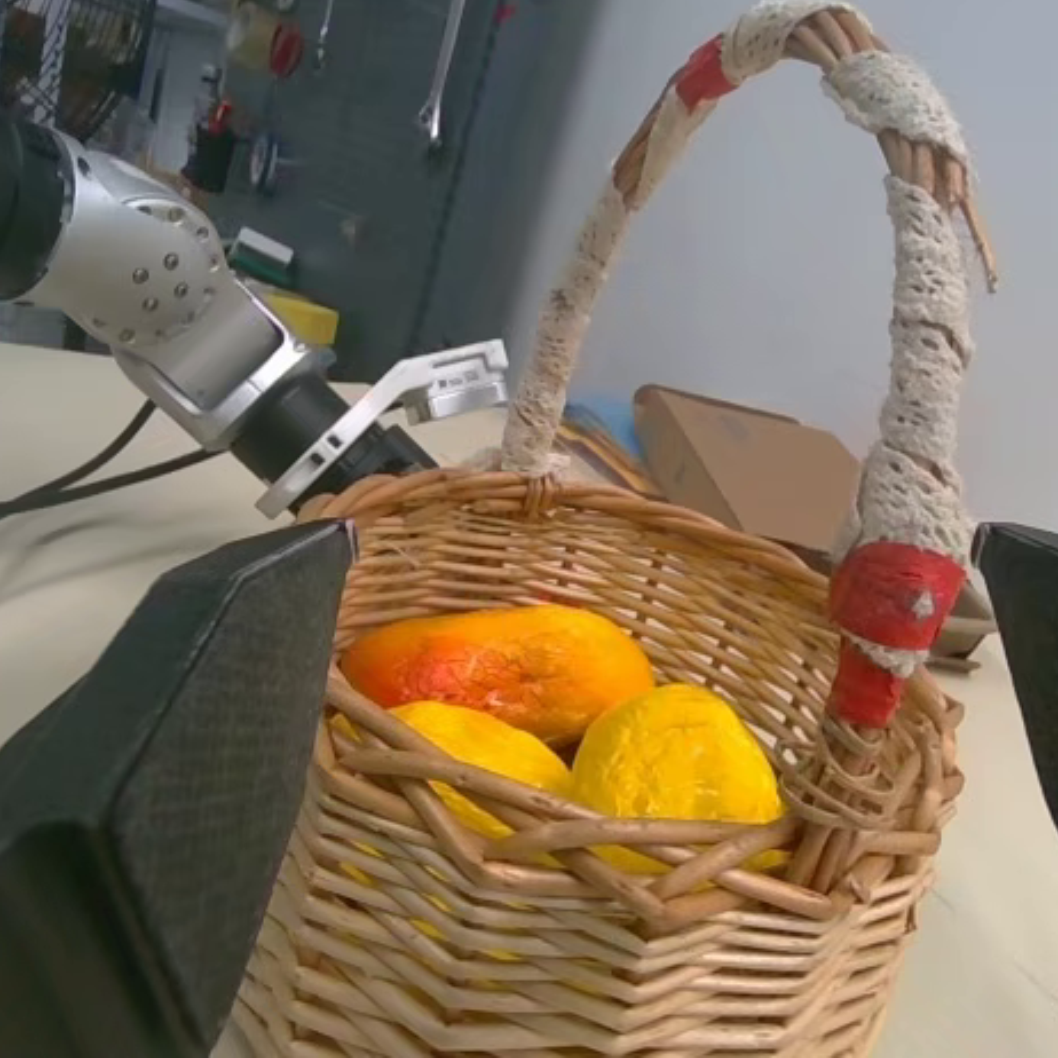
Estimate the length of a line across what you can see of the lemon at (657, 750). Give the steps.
Real size ≈ 4.5 cm
Edges: (579, 747), (762, 756)
Size in the image = √((762 - 579)² + (756 - 747)²) = 183 px
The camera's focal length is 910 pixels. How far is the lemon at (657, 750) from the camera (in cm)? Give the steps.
Depth = focal length × real size / size in the image = 910 × 4.5 / 183 = 22.4 cm
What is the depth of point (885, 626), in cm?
15.8
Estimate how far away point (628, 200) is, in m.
0.283
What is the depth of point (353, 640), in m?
0.289
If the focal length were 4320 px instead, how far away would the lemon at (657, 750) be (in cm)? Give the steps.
Depth = focal length × real size / size in the image = 4320 × 4.5 / 183 = 106.2 cm
